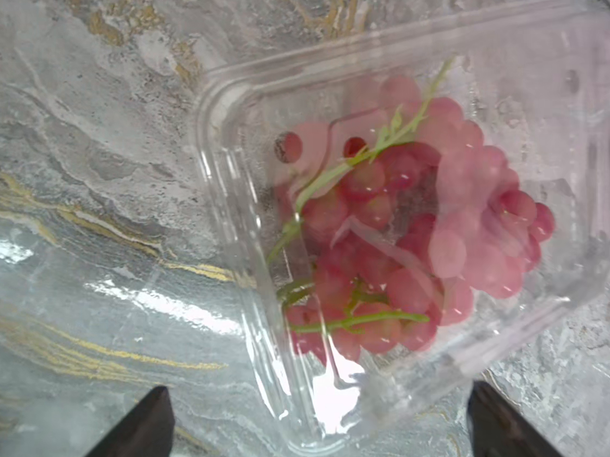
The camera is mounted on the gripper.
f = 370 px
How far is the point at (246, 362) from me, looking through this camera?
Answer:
Roughly 19.7 cm
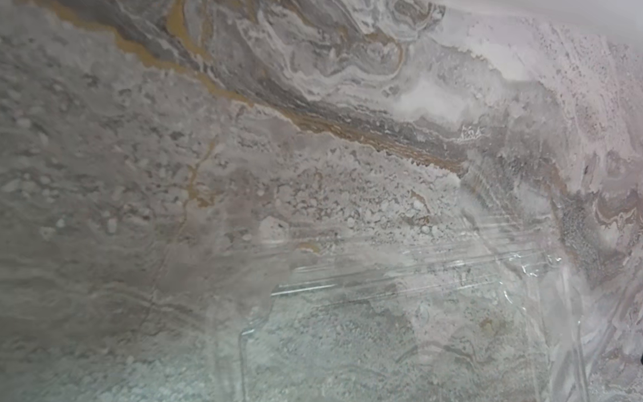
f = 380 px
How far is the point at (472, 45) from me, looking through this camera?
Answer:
Roughly 16.2 cm
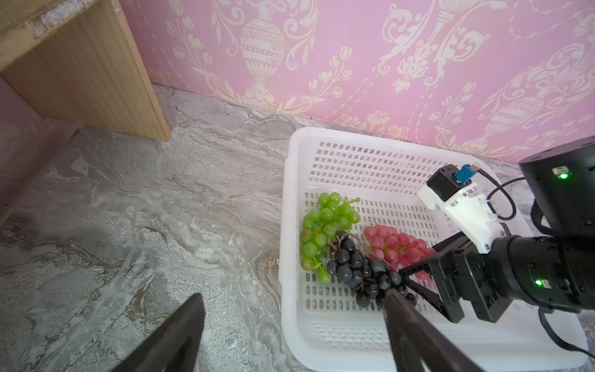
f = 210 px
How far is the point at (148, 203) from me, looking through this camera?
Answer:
Roughly 31.2 cm
